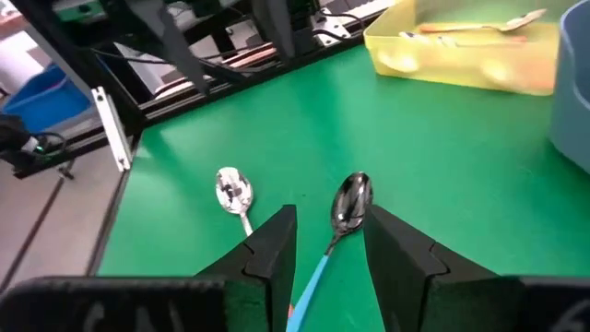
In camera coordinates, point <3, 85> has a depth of 335.5 cm.
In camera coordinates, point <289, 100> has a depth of 50.1 cm.
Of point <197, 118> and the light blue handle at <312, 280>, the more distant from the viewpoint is point <197, 118>.
